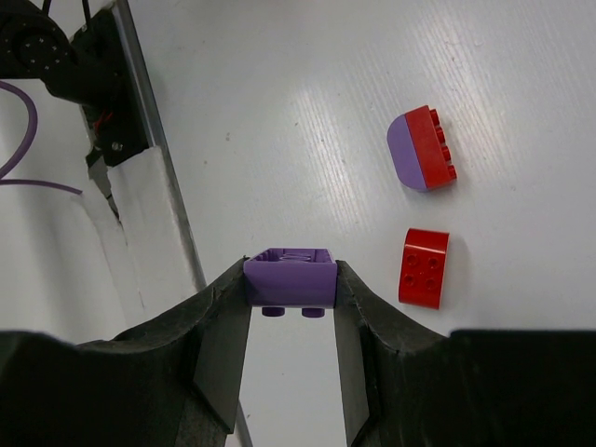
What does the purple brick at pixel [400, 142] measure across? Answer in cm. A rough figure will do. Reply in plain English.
The true width of the purple brick at pixel [400, 142] is 2 cm.
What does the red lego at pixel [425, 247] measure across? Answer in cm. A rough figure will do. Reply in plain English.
The true width of the red lego at pixel [425, 247] is 3 cm.
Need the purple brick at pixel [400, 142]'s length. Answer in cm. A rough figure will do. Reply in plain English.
The longest side of the purple brick at pixel [400, 142] is approximately 6 cm.
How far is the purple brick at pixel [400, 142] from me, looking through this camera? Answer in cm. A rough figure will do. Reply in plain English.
The purple brick at pixel [400, 142] appears at a camera distance of 29 cm.
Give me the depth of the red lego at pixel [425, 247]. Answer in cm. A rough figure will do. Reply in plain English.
The range from the camera to the red lego at pixel [425, 247] is 28 cm.
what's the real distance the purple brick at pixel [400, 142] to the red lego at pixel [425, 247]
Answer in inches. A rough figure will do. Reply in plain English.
Straight-line distance, the purple brick at pixel [400, 142] to the red lego at pixel [425, 247]: 3 in.
